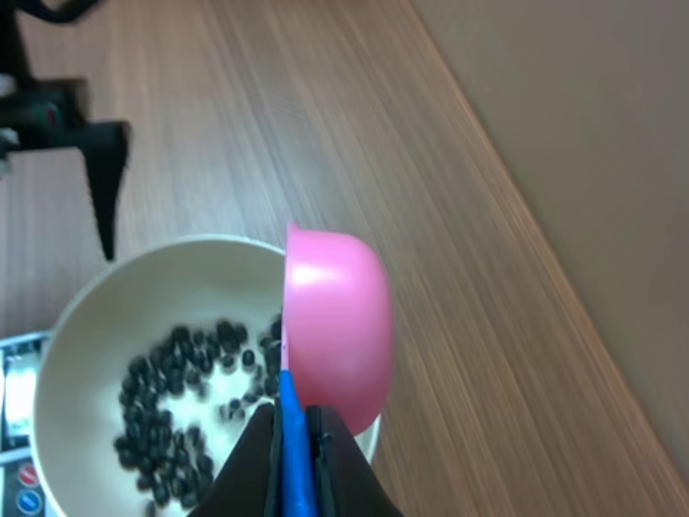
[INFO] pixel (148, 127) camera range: 42.0 cm
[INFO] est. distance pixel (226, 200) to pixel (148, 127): 11.1 cm
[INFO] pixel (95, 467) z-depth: 23.1 cm
